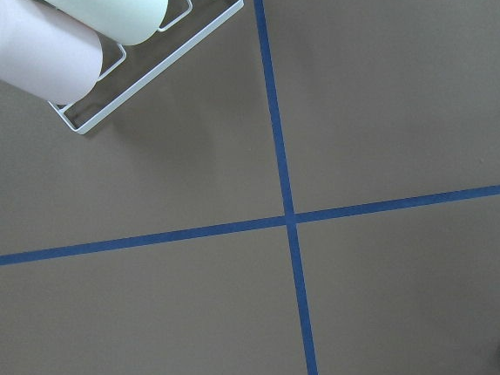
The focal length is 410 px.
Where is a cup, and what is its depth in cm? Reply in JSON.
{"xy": [50, 53], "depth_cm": 30.8}
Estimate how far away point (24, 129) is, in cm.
42.9
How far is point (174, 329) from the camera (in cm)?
41.1
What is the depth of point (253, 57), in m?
0.43
